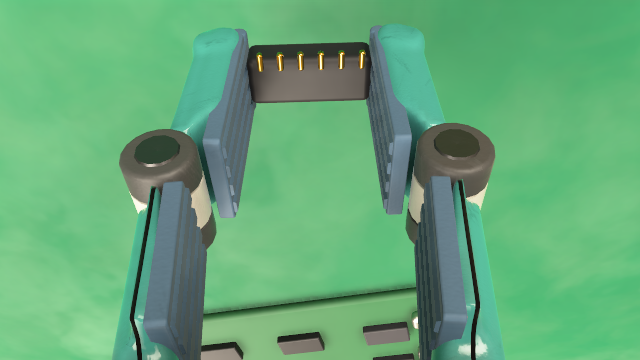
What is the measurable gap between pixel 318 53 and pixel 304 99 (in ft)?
0.05

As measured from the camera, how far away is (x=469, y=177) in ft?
0.32

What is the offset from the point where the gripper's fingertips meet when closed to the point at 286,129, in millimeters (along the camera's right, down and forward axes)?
(-11, 0, 80)

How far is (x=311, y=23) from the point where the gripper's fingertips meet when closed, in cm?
5.7

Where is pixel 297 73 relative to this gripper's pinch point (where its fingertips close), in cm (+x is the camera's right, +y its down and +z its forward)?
(-0.3, -0.7, 0.1)

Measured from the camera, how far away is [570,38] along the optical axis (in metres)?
0.19

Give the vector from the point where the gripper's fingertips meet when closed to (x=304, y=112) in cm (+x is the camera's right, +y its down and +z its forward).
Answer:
(-0.3, -0.6, 7.4)

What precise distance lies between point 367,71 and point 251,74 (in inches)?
1.16

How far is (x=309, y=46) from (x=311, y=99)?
0.045ft

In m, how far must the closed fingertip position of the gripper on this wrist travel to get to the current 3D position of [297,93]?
0.007

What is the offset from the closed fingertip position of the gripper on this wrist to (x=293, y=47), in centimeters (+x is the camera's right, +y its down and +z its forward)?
(-0.4, -1.4, 0.3)

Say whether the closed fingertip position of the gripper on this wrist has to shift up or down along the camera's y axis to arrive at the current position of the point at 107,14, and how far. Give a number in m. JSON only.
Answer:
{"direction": "up", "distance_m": 0.035}

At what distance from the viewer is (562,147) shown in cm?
22.3

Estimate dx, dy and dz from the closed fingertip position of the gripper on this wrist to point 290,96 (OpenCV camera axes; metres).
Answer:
(-0.005, -0.002, 0.006)

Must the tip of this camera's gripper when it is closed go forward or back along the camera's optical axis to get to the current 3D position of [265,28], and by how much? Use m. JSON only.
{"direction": "forward", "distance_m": 0.048}

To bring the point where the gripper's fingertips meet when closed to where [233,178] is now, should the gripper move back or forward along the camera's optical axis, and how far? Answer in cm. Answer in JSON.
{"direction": "back", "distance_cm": 1.7}

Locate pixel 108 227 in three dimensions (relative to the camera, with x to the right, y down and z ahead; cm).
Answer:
(-10.2, 2.3, 25.8)

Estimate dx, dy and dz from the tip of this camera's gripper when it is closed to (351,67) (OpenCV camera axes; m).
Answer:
(0.011, -0.008, 0.000)

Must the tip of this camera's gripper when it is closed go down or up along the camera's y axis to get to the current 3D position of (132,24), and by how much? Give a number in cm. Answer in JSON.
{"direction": "up", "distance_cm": 3.2}

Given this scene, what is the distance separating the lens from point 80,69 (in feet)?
0.64
